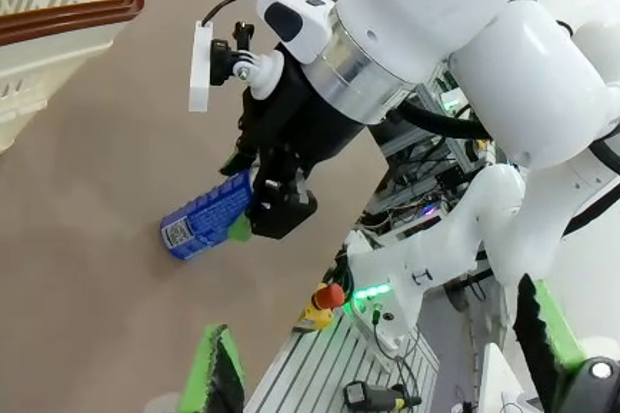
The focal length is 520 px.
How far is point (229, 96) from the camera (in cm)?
72.4
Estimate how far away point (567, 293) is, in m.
3.73
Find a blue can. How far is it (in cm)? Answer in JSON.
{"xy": [200, 225], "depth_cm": 48.3}
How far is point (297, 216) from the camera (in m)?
0.43
